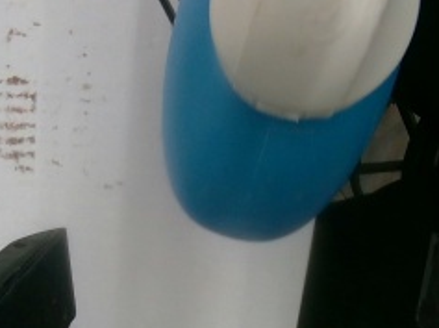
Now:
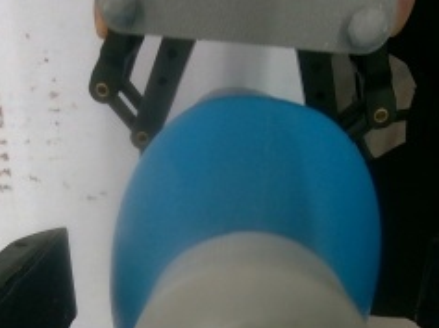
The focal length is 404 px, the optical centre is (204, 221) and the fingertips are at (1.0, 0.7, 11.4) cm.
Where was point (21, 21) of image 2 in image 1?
[67, 18]
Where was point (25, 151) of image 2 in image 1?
[51, 136]
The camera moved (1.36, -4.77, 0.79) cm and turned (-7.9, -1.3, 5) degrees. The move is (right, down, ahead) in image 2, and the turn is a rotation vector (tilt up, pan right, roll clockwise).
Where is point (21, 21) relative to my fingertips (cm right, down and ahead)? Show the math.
Same point in image 1: (67, 18)
Lens distortion: small
With the camera's turn undone = (67, 18) rotated by (7.9, 1.3, -5) degrees = (45, -41)
Shift in y = -41 - 21 = -62 px
Pixels from centre = -41 - 221 = -262 px
Depth = (focal length * move down - pixels from centre * move ahead) / shift = (404 * (-4.77) - (-262) * 0.79) / (-62) = (-1927.08 - (-206.98)) / (-62) = -1720.1 / (-62) = 27.7 cm
Right of the camera ~ -12.7 cm
Down from the camera ~ -13.9 cm
Offset = (right, down, depth) - fingertips = (-12.7, -13.9, 27.7) - (1.0, 0.7, 11.4) = (-13.7, -14.6, 16.3) cm
Is that point where the fingertips would close? no
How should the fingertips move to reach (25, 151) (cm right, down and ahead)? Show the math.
Same point in image 1: (51, 136)
Lens distortion: small
With the camera's turn undone = (51, 136) rotated by (7.9, 1.3, -5) degrees = (46, 91)
Shift in y = 91 - 151 = -60 px
Pixels from centre = 91 - 221 = -130 px
Depth = (focal length * move down - pixels from centre * move ahead) / shift = (404 * (-4.77) - (-130) * 0.79) / (-60) = (-1927.08 - (-102.7)) / (-60) = -1824.38 / (-60) = 30.4 cm
Right of the camera = (x - centre x) * depth / focal length = (25 - 204) * 30.4 / 404 = -13.5 cm
Down from the camera = (y - centre y) * depth / focal length = (151 - 221) * 30.4 / 404 = -5.3 cm
Offset = (right, down, depth) - fingertips = (-13.5, -5.3, 30.4) - (1.0, 0.7, 11.4) = (-14.5, -6.0, 19.0) cm
Is that point where the fingertips would close? no
